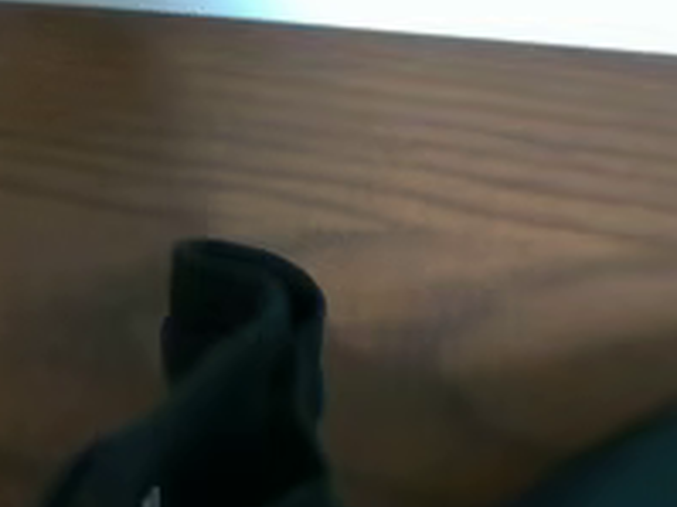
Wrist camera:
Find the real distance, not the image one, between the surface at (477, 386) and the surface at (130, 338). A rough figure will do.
roughly 10 cm
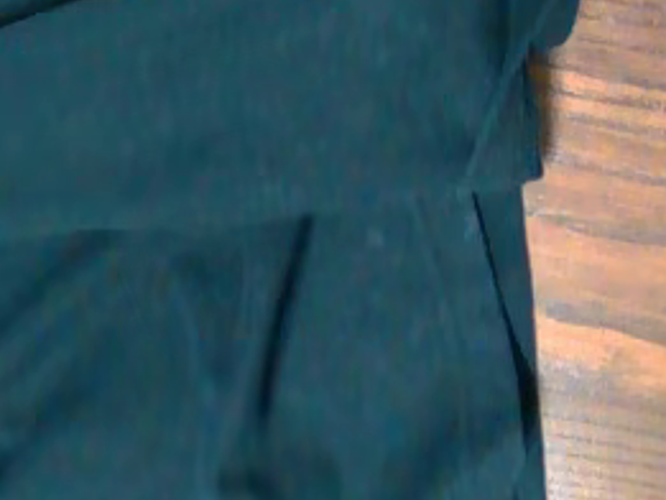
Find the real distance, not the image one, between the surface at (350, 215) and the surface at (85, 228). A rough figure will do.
roughly 9 cm
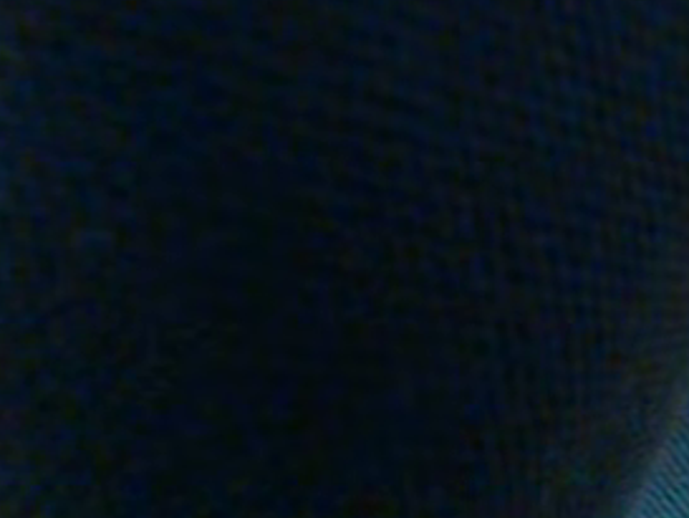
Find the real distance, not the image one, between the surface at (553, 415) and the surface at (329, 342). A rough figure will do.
roughly 2 cm
